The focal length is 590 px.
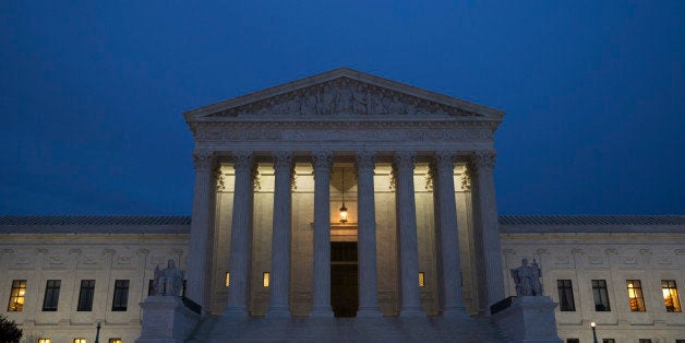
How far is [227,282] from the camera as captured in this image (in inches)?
1553

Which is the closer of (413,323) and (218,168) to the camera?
(413,323)

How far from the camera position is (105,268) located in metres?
42.6

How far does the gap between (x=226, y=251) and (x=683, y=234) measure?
32.8 m

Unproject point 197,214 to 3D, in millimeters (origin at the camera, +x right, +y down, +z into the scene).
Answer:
(-8873, 2645, 36500)

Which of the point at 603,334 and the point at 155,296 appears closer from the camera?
the point at 155,296

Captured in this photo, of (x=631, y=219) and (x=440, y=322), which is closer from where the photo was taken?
(x=440, y=322)

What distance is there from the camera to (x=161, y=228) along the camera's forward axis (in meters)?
43.2

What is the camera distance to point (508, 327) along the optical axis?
3077 cm

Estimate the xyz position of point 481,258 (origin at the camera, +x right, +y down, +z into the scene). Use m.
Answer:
(8.67, 5.41, 37.06)

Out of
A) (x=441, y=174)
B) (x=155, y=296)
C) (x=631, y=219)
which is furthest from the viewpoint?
(x=631, y=219)

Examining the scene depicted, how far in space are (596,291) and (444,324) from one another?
15.1 meters

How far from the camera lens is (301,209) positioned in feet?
143

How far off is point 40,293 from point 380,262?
23.9 metres

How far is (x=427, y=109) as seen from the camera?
127 ft

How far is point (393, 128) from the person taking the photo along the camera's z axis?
3819cm

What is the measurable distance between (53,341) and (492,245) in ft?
98.1

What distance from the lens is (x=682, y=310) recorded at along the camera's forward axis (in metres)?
41.6

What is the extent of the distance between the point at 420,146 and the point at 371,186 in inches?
159

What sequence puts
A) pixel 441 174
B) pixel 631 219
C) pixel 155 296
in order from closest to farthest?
pixel 155 296, pixel 441 174, pixel 631 219

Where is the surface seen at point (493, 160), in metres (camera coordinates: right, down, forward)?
(9.62, -0.73, 37.88)

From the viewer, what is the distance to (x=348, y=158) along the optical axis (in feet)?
129

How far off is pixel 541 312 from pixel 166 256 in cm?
2649
